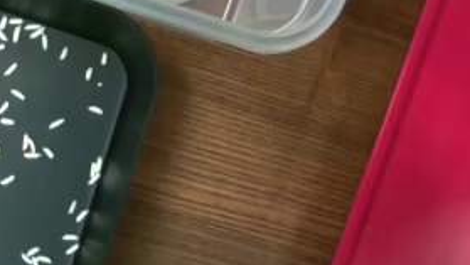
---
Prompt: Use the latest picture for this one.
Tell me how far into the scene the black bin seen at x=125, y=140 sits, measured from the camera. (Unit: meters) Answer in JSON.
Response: {"result_m": 0.23}

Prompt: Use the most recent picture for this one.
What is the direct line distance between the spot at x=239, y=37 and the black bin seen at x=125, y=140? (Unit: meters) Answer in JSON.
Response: {"result_m": 0.10}

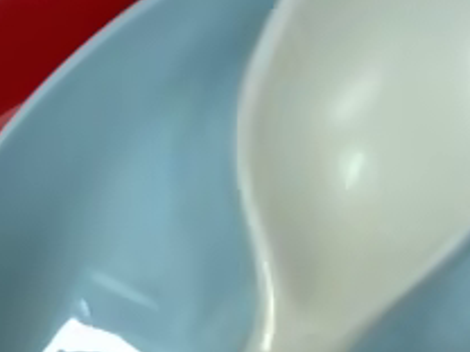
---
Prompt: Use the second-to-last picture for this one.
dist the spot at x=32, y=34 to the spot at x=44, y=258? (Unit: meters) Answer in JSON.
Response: {"result_m": 0.09}

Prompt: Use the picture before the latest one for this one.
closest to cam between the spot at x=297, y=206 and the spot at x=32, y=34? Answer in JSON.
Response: {"result": "spot at x=32, y=34"}

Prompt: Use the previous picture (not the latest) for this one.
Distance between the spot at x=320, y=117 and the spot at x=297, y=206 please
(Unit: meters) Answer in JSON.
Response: {"result_m": 0.04}

